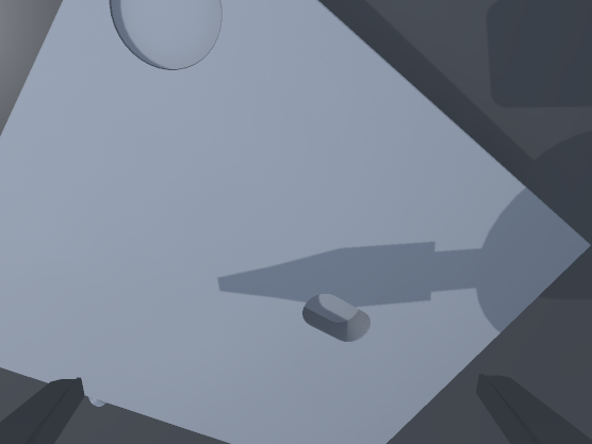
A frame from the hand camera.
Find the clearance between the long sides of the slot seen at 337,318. 1.7 cm.
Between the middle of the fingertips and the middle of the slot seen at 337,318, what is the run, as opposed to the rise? 5.0 cm.
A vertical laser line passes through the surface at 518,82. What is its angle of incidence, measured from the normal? 0 degrees.
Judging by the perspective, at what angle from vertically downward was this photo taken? 27 degrees.
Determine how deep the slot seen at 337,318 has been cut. 1.5 cm.
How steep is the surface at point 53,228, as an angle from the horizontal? 0 degrees.
